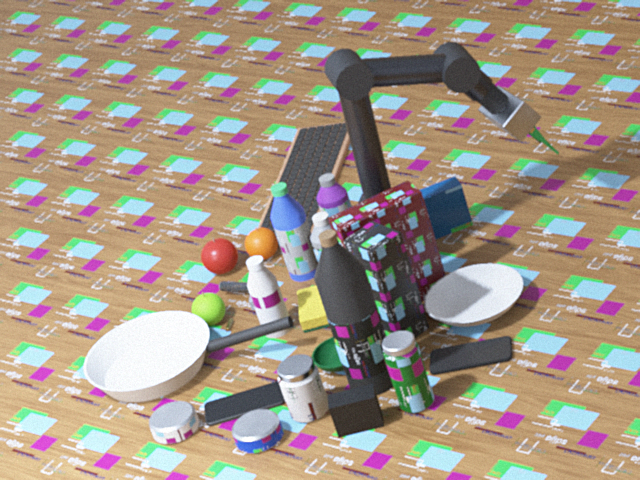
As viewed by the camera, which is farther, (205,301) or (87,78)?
(87,78)

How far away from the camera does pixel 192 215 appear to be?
4.49 m

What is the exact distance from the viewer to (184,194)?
180.18 inches

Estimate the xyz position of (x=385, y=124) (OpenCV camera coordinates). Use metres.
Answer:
(0.137, -0.241, 4.594)

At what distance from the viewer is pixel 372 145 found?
3934 mm

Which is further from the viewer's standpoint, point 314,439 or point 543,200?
point 543,200

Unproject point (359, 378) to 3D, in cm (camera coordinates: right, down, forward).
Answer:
(6.8, 23.8, 376.9)

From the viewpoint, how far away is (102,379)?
4.05 metres

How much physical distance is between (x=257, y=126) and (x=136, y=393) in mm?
978

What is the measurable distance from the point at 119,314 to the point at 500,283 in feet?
2.54

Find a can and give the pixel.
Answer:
(257, 431)

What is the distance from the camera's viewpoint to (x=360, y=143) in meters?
3.93

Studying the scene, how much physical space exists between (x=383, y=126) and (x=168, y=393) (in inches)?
35.65

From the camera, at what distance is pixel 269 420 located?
3748mm

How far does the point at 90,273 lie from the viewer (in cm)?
440.7

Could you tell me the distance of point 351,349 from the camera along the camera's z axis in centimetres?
373.6

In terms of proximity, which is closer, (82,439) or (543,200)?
(82,439)

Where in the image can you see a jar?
(407, 372)

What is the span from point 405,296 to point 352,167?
0.68 metres
